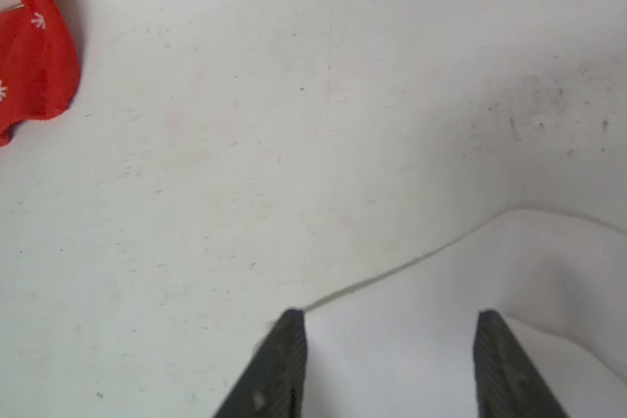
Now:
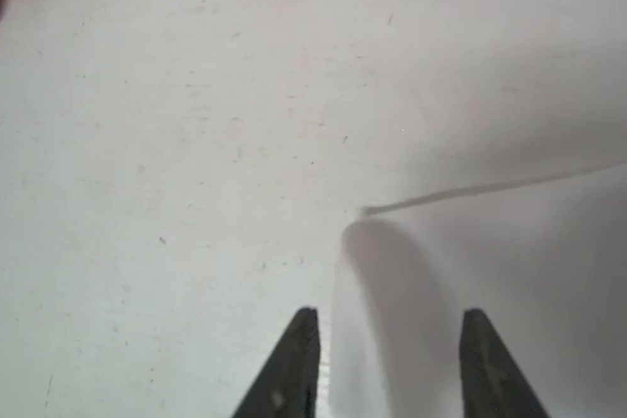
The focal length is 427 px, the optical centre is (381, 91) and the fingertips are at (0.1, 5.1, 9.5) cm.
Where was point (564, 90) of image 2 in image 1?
[406, 195]
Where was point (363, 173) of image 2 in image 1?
[269, 292]
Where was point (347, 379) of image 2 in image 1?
out of view
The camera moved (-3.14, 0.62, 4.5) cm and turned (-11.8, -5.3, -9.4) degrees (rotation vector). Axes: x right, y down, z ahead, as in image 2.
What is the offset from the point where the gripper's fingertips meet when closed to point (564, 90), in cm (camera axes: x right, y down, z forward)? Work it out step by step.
Match in image 1: (406, 195)
Lens distortion: small
Without the rotation = (406, 195) rotated by (11.8, 5.3, 9.4) degrees = (435, 112)
Disparity in x = 435 − 564 = -129 px
Pixels from centre = 435 − 381 = 54 px
Depth = (focal length × move right − pixels from centre × move ahead) / disparity = (427 × (-3.14) − 54 × 4.5) / (-129) = (-1340.78 − 243) / (-129) = -1583.78 / (-129) = 12.3 cm
Right of the camera = (x − centre x) × depth / focal length = (564 − 381) × 12.3 / 427 = 5.3 cm
Down from the camera = (y − centre y) × depth / focal length = (90 − 91) × 12.3 / 427 = 0.0 cm
From the fingertips = (right, down, depth) − fingertips = (5.3, 0.0, 12.3) − (0.1, 5.1, 9.5) = (5.2, -5.1, 2.8) cm
Would the fingertips close on that exact spot? no
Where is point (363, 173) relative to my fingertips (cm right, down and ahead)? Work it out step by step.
Match in image 1: (269, 292)
Lens distortion: small
Without the rotation = (269, 292) rotated by (11.8, 5.3, 9.4) degrees = (295, 174)
Disparity in x = 295 − 363 = -68 px
Pixels from centre = 295 − 381 = -86 px
Depth = (focal length × move right − pixels from centre × move ahead) / disparity = (427 × (-3.14) − (-86) × 4.5) / (-68) = (-1340.78 − (-387)) / (-68) = -953.78 / (-68) = 14.0 cm
Right of the camera ≈ -0.6 cm
Down from the camera ≈ 2.5 cm
From the fingertips = (right, down, depth) − fingertips = (-0.6, 2.5, 14.0) − (0.1, 5.1, 9.5) = (-0.7, -2.6, 4.5) cm
Would the fingertips close on that exact spot? no
